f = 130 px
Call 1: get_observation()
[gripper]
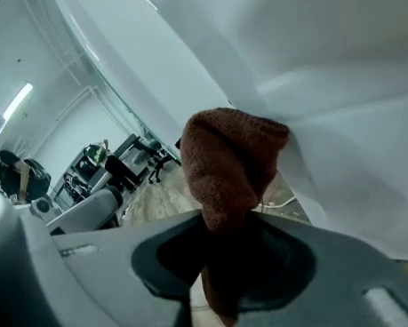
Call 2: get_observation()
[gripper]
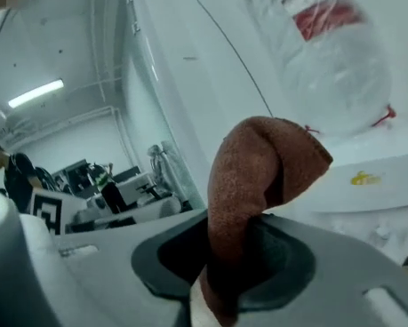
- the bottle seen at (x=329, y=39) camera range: 10.2 cm.
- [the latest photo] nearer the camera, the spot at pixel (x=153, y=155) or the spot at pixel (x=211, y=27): The spot at pixel (x=211, y=27).
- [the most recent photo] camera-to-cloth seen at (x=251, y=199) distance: 8.9 cm.
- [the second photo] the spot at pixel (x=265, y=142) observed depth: 9.1 cm.
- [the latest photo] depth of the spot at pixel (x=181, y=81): 59.0 cm.
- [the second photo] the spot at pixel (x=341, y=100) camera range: 15.1 cm.
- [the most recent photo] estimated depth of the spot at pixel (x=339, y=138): 20.0 cm.
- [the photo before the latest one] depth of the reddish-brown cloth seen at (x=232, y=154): 9.6 cm.
